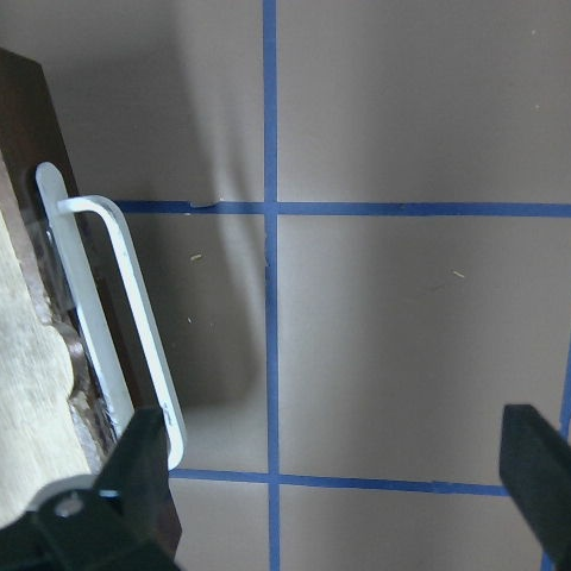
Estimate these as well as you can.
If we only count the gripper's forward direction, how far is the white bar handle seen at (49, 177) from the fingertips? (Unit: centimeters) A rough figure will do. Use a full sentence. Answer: Counting only the direction the gripper points, the white bar handle seen at (49, 177) is ahead of the jaw tips by 14 cm.
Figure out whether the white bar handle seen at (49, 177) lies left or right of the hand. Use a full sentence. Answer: To center on the white bar handle seen at (49, 177), the arm must translate left.
